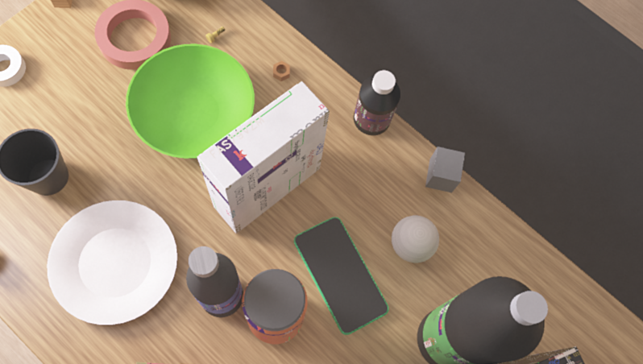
The bottle located at (483, 326) from the phone located at (341, 275), distance? 11.5in
Pixel (491, 309) from pixel (213, 56), distance? 22.6in
The bowl located at (188, 99) from pixel (348, 266), distance? 13.9in
Pixel (603, 117) from pixel (546, 257), distance? 9.0in
